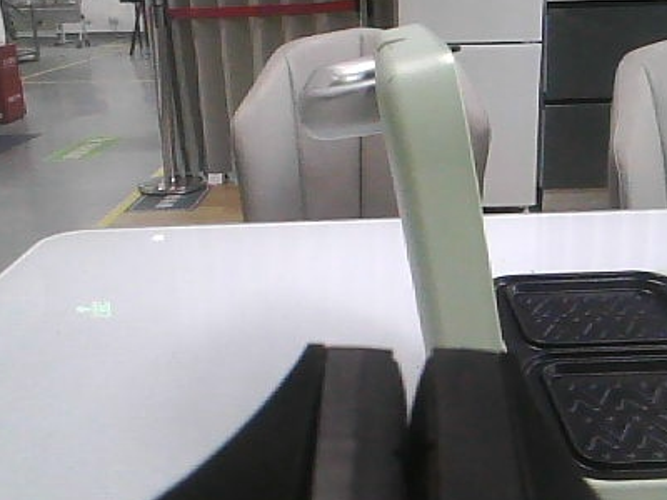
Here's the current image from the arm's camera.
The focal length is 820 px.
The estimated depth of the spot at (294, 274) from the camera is 801 millimeters.
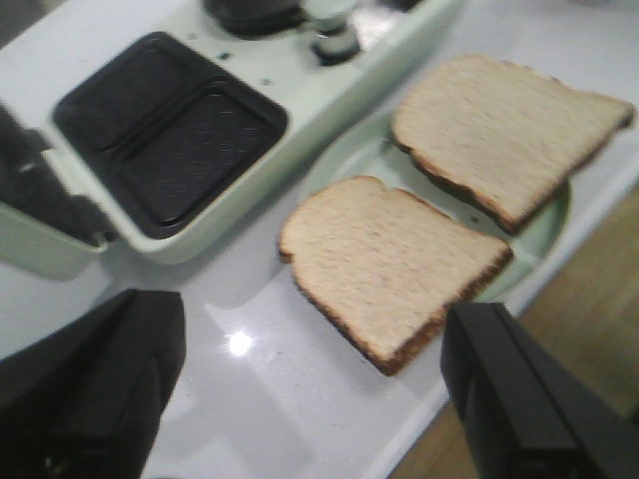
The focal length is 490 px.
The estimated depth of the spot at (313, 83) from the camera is 386 millimeters.
